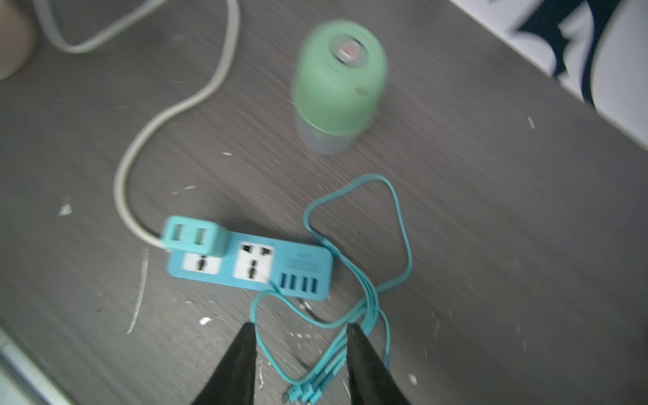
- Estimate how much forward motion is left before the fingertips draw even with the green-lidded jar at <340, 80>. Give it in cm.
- Approximately 15.1 cm
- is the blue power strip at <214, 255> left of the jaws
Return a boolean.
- True
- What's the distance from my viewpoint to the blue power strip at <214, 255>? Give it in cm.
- Approximately 19.6 cm
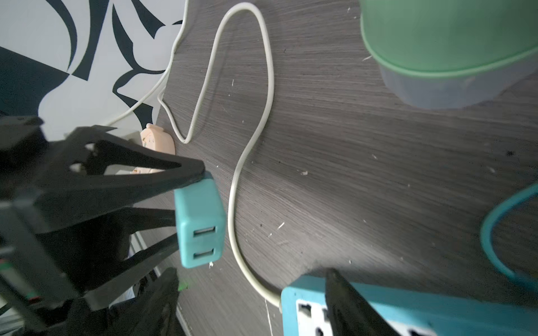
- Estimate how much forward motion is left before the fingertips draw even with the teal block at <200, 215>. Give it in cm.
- Approximately 2.2 cm
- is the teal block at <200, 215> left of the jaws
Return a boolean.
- True
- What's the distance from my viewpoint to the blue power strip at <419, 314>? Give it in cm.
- Approximately 10.5 cm
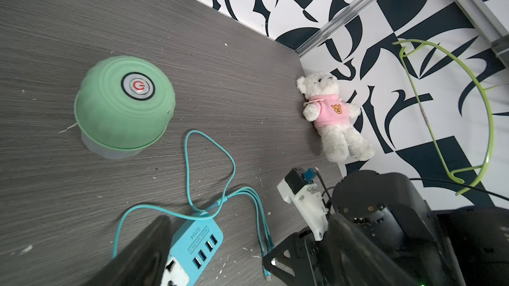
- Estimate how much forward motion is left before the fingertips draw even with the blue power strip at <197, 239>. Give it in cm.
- Approximately 8.9 cm
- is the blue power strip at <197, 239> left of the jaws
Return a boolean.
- True
